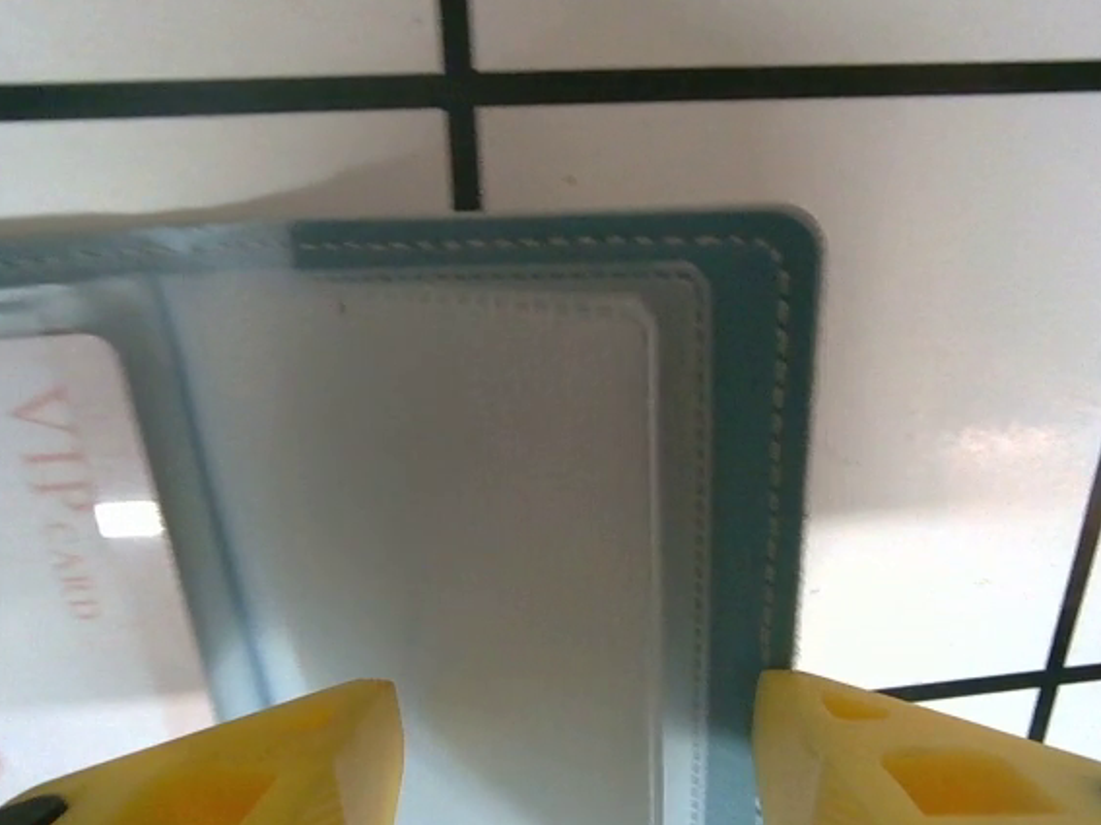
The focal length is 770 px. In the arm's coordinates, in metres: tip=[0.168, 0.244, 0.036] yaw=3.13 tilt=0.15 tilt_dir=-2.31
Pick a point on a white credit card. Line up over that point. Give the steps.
White credit card: at (70, 670)
Going straight down, the gripper lands at: (568, 668)
Error right in the picture ≈ -0.065 m
Error up in the picture ≈ 0.003 m
Picture right, in the arm's axes = (cos(yaw), sin(yaw)) = (cos(3.13), sin(3.13)) = (-1.000, 0.012)
Picture up, in the arm's axes = (-sin(yaw), cos(yaw)) = (-0.012, -1.000)
Move = error right · picture right + error up · picture up = -0.065 · (-1.000, 0.012) + 0.003 · (-0.012, -1.000) = (0.065, -0.004) m
Goal = tip + move = (0.168, 0.244) + (0.065, -0.004) = (0.233, 0.240) m
Distance to move = √(0.065² + (-0.004)²) = 0.065 m
Lined up before the move (within 0.02 m)? 0.065 ≥ 0.02, so no
